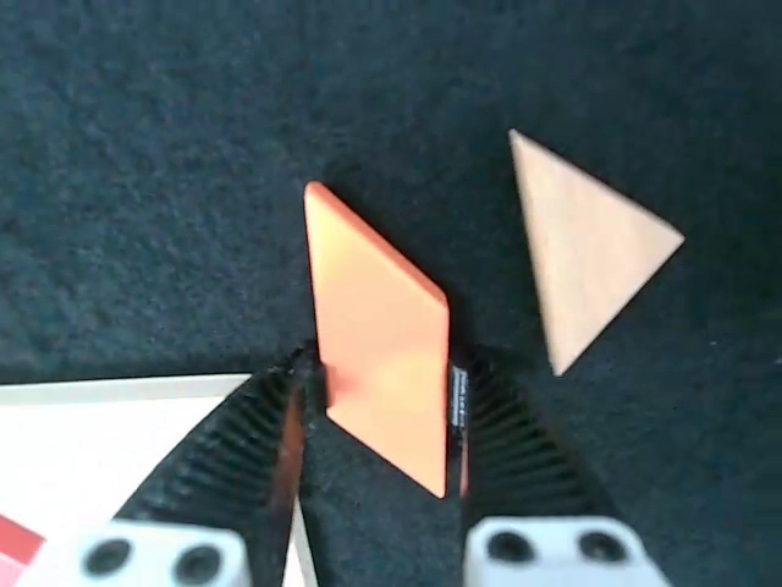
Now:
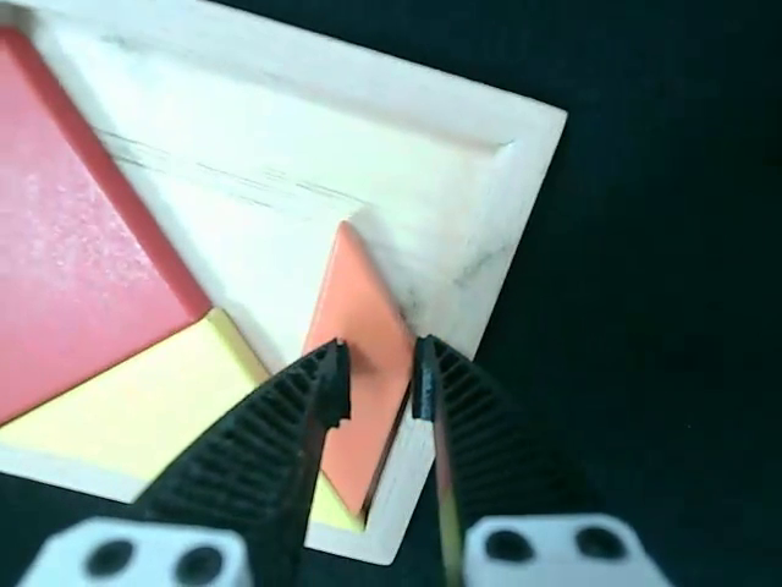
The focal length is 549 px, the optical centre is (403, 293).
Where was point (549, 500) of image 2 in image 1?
on the gripper
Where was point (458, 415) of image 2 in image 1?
on the gripper
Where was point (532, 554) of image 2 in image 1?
on the gripper
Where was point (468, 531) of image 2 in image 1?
on the gripper
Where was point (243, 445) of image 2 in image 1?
on the gripper
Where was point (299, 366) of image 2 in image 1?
on the gripper
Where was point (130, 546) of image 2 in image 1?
on the gripper
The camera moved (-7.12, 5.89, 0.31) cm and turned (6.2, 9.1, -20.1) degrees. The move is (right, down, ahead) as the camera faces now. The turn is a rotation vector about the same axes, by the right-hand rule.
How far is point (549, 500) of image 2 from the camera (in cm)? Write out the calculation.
Same point in image 1: it moves with the camera, so can't triangulate
Depth by eye ≈ 8.4 cm
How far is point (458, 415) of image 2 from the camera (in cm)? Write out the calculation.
Same point in image 1: it moves with the camera, so can't triangulate
Depth by eye ≈ 10.3 cm
